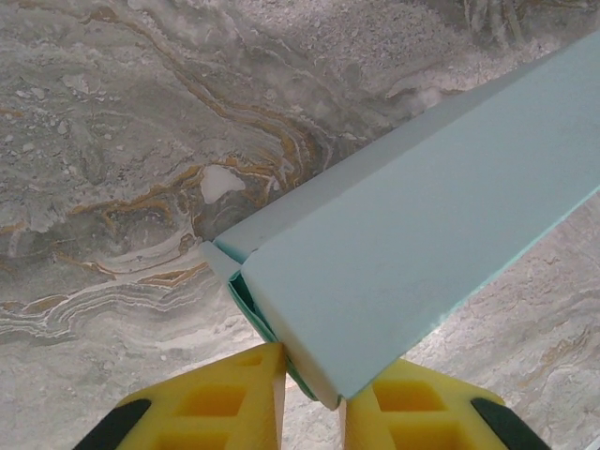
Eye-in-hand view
Please tell me the depth of point x=429, y=341 as seen from the camera. (in meters) 0.230
Of point x=292, y=312 and point x=495, y=20, which one is farther from the camera? point x=495, y=20
What distance is point x=282, y=251 from the camera at in meters? 0.092
Find the real distance, not the image one, between point x=436, y=276 and point x=282, y=251. (in meters) 0.037
What distance is there between point x=193, y=172 and point x=429, y=341 in meters? 0.173
Going by depth from the camera, is point x=138, y=138 the nearer one relative to point x=436, y=276? no
From this vantage point, how far off is point x=193, y=172 in meters? 0.181
